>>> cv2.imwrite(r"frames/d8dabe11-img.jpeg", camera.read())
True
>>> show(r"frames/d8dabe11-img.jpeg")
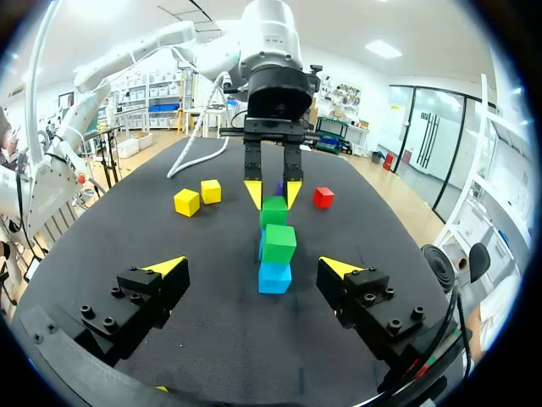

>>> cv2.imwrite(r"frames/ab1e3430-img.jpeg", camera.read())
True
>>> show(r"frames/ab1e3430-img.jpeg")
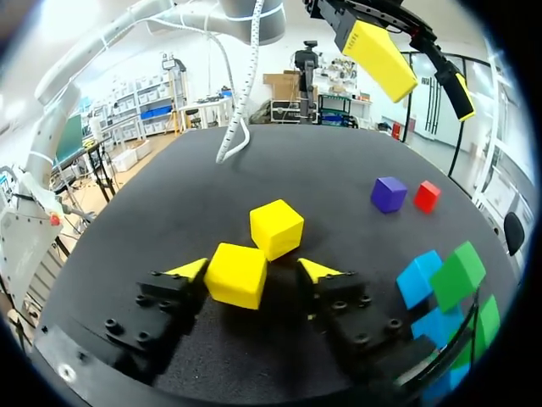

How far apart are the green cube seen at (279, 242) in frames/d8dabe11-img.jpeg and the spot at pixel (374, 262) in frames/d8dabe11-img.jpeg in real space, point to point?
Close to 181 mm.

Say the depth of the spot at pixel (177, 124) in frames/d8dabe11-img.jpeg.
Roughly 3929 mm.

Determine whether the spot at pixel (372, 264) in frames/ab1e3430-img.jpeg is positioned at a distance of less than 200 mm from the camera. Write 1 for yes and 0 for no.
1

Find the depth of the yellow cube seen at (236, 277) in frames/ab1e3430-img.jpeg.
Roughly 88 mm from the viewpoint.

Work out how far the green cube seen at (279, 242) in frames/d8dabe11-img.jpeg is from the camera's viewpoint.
Maybe 168 mm.

